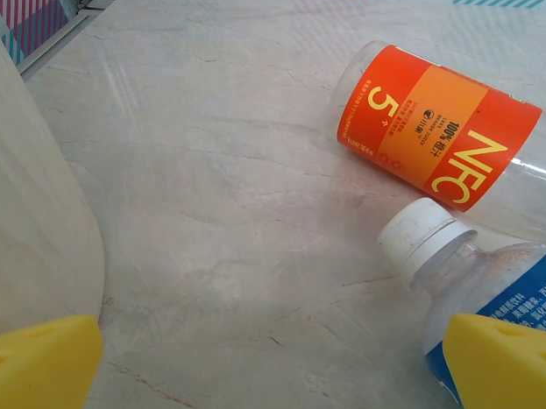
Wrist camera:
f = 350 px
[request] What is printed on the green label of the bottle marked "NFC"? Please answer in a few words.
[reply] The label is orange, not green.
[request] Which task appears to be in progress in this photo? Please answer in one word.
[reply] Grasping
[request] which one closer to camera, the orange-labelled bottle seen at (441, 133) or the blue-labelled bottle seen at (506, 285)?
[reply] The blue-labelled bottle.
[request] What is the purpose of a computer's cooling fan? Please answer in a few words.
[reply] To prevent overheating
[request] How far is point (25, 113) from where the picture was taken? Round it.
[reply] Approximately 5 inches.
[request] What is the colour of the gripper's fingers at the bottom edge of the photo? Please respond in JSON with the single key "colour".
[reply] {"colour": "yellow"}
